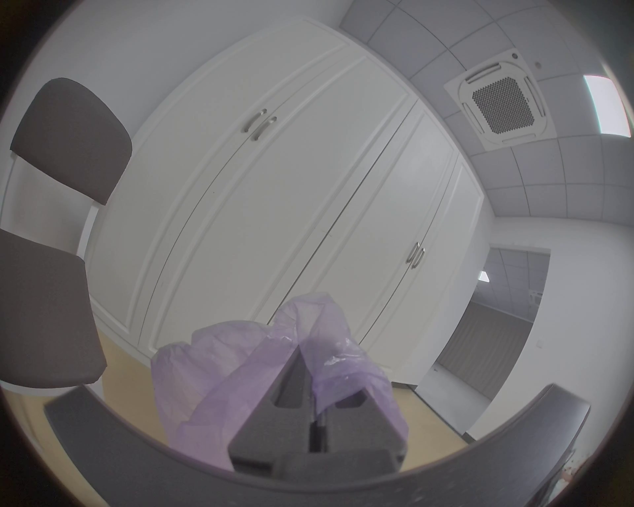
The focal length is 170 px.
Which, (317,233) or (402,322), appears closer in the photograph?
(317,233)

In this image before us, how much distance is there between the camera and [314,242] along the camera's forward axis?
1.865 ft

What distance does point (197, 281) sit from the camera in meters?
0.48

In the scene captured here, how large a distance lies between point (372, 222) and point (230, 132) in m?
0.59

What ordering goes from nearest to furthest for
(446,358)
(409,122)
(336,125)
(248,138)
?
(248,138) < (336,125) < (409,122) < (446,358)

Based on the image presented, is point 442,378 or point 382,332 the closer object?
point 382,332

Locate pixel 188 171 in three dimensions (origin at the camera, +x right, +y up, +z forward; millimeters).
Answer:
(-401, 258, 424)

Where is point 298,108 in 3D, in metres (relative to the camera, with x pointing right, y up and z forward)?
(-0.065, 0.514, 0.489)

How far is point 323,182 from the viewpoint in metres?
0.55

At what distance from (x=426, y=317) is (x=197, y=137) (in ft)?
4.16

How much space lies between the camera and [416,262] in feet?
2.31

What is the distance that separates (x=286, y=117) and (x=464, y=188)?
1008mm

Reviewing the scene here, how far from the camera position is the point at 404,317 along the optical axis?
2.423 feet

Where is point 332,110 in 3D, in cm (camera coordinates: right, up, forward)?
(5.7, 53.3, 52.1)

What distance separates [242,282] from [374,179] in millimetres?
596

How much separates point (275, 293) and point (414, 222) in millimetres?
639

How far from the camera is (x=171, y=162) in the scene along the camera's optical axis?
15.80 inches

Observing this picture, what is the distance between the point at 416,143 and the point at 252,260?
863 millimetres

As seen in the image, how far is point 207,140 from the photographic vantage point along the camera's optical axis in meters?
0.43

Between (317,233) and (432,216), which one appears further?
(432,216)

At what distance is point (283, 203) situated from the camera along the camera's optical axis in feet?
1.72

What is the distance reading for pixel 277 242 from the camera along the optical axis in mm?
535

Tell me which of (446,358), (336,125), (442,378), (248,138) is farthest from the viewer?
(446,358)
